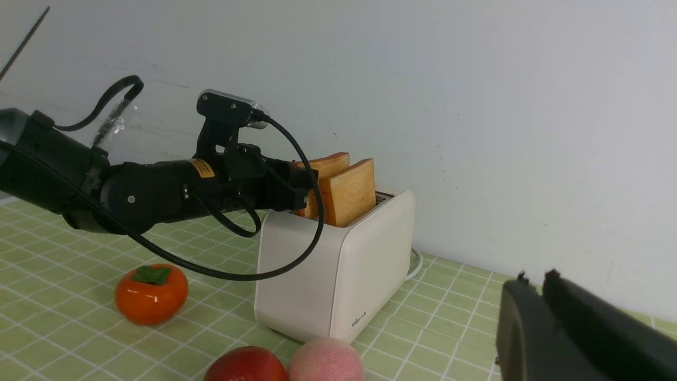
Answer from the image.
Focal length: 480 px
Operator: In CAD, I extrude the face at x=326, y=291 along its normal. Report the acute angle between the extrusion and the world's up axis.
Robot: around 88 deg
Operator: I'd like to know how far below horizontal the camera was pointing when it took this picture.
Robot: around 19 deg
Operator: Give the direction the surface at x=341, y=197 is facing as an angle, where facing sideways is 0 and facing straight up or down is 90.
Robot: around 9 deg
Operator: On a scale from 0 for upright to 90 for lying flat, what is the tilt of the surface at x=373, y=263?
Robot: around 1 deg
